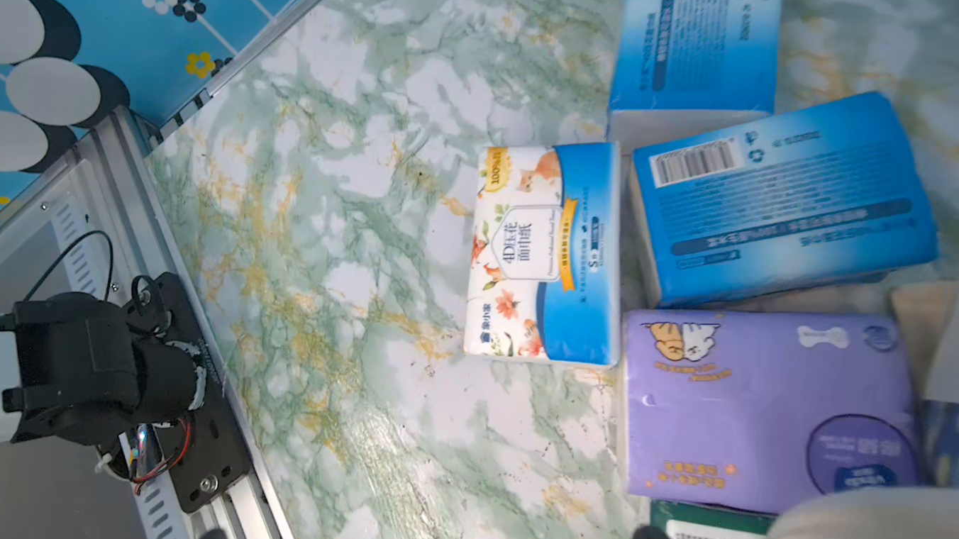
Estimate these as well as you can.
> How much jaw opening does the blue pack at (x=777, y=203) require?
Approximately 9 centimetres
